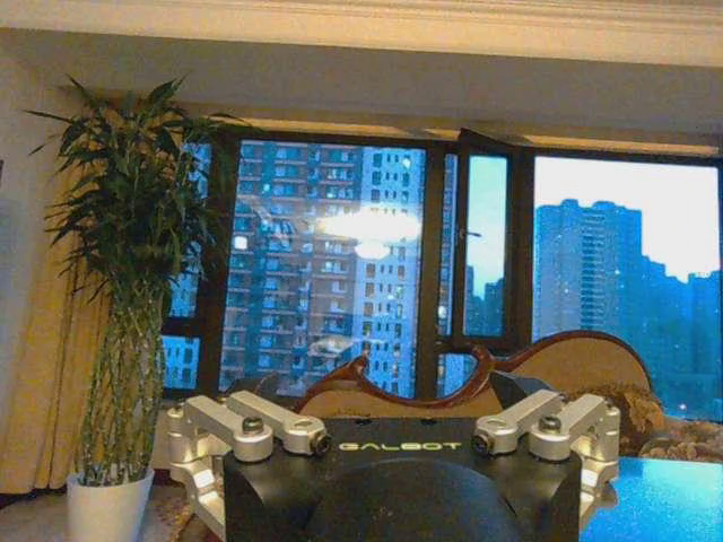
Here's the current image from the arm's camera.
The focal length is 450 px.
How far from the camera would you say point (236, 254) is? 9.1 feet
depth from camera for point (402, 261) 9.3 feet
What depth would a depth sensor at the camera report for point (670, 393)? 9.1 feet
